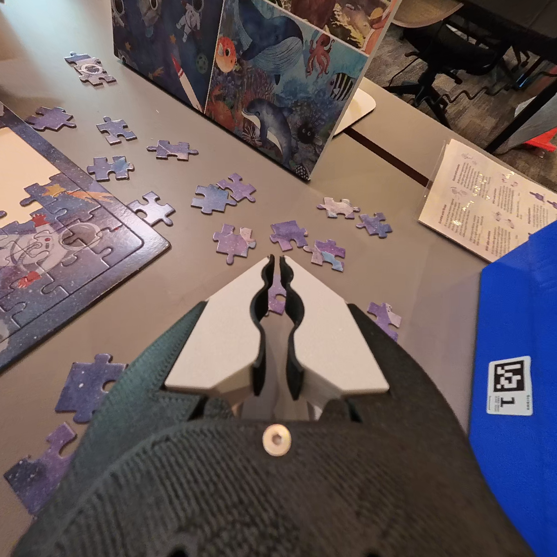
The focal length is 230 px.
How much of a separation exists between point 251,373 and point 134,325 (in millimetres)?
136

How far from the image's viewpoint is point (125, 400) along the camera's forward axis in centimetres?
6.1

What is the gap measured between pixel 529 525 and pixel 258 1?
41.0cm

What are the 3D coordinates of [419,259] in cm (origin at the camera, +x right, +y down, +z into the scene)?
(14.8, -2.0, 24.6)

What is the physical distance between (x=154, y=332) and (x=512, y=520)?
236mm

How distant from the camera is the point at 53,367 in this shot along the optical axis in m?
0.147

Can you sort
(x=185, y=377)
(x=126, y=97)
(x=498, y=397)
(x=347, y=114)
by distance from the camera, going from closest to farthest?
(x=185, y=377), (x=498, y=397), (x=126, y=97), (x=347, y=114)

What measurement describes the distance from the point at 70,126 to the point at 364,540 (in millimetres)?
359

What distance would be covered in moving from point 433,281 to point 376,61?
2954 mm

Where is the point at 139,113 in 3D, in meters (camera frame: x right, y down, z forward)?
(-0.158, -0.187, 0.265)

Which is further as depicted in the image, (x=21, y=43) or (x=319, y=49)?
(x=21, y=43)

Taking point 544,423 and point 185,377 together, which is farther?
point 544,423

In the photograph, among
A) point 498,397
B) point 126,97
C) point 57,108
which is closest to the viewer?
point 498,397

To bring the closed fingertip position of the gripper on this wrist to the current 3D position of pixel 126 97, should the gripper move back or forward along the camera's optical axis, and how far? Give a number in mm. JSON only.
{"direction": "forward", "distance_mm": 121}

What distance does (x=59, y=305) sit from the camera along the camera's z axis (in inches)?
6.39

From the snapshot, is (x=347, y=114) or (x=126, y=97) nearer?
(x=126, y=97)

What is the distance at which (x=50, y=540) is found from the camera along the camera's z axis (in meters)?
0.040

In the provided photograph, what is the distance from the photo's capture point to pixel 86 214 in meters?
0.197

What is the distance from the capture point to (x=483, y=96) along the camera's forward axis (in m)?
2.318

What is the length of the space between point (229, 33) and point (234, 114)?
6.6 centimetres

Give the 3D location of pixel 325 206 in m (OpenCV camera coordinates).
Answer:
(0.051, -0.078, 0.254)

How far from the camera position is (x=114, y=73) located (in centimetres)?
28.9

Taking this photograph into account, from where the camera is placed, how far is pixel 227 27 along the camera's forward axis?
0.752ft

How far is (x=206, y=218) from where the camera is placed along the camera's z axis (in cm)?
22.0

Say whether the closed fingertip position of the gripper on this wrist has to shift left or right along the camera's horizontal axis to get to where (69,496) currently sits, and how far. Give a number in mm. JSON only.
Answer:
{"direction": "left", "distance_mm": 41}

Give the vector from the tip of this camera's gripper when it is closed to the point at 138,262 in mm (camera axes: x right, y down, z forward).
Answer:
(-112, 2, 34)

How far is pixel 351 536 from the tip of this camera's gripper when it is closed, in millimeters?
128
